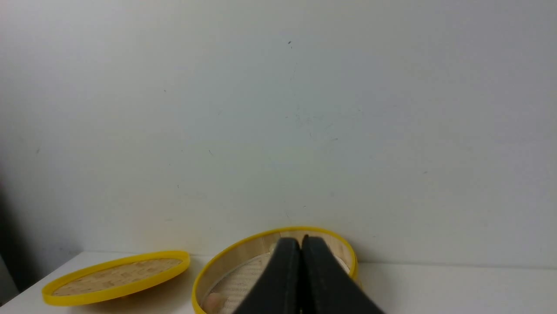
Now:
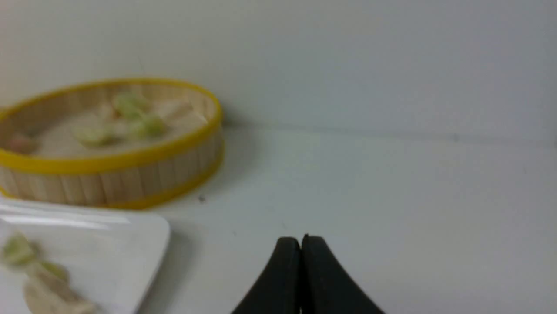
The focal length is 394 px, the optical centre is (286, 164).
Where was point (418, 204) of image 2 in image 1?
out of view
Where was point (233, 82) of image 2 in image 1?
[363, 223]
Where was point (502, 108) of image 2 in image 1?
out of view
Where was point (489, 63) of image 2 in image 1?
out of view
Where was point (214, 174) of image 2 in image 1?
out of view
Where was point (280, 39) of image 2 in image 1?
[399, 185]
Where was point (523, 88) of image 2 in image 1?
out of view
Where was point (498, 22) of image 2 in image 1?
out of view
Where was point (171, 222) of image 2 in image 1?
out of view
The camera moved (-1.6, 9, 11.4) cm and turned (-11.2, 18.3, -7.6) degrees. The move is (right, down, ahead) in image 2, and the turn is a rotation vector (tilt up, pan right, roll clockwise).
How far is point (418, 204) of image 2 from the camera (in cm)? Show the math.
Same point in image 1: out of view, so can't triangulate
Estimated depth ≈ 48.3 cm
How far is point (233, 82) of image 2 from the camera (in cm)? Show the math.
Same point in image 1: (363, 223)
Lens distortion: small
Corrected for the turn = (363, 223) rotated by (11.2, -18.3, 7.6) degrees = (233, 146)
Parallax in y = 146 − 82 = 64 px
Pixels from centre = 146 − 164 = -18 px
Depth = (focal length × move down − pixels from centre × move ahead) / parallax = (394 × 9 − (-18) × 11.4) / 64 = (3546 − (-205.2)) / 64 = 3751.2 / 64 = 58.6 cm
